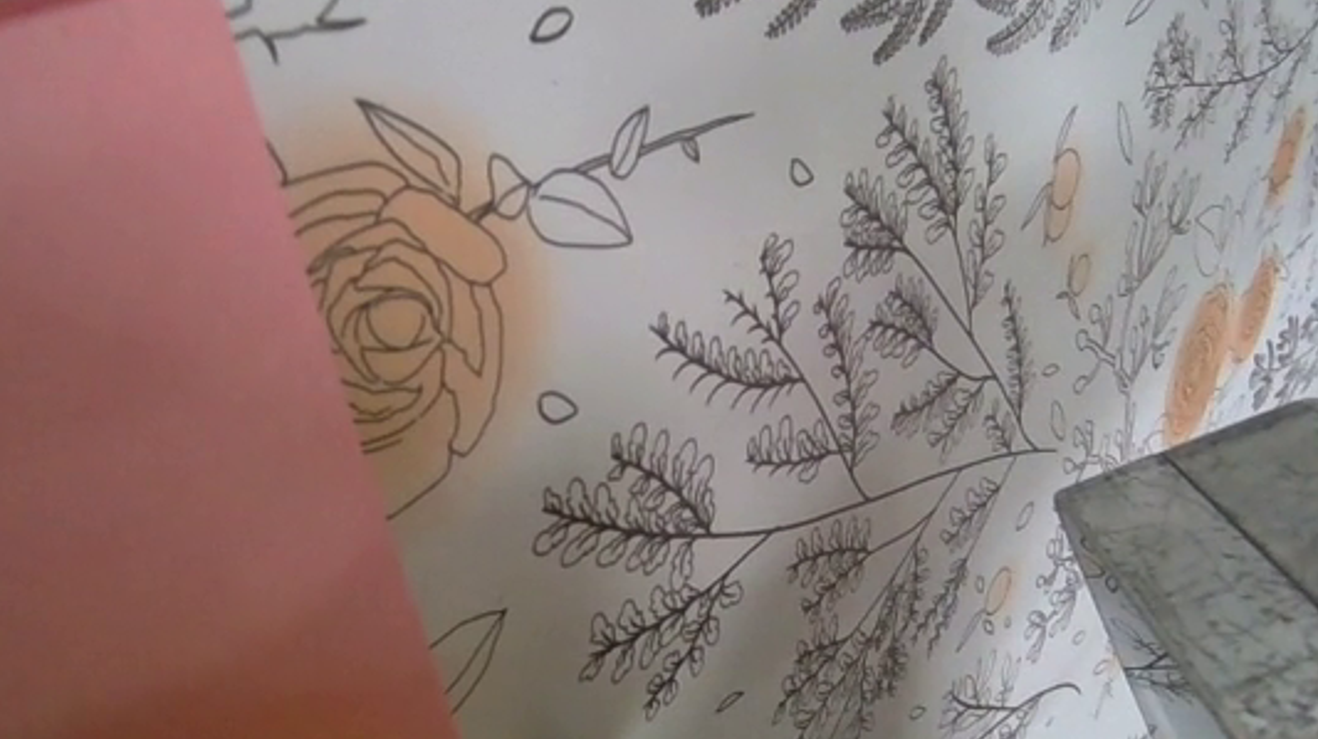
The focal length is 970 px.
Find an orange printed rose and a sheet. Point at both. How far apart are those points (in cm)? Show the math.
Orange printed rose: at (406, 273), depth: about 6.9 cm
Sheet: at (829, 206), depth: about 10.2 cm
Offset in the image plane: about 4.2 cm
Depth offset = 10.2 - 6.9 = 3.3 cm
Total distance = sqrt(offset in the image plane^2 + depth offset^2) = sqrt(4.2^2 + 3.3^2) = 5.3 cm
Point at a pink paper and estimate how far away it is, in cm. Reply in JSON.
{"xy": [87, 648], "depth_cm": 5.7}
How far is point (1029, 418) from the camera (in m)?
0.157
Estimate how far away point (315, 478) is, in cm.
6.4
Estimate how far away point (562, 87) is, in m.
0.074
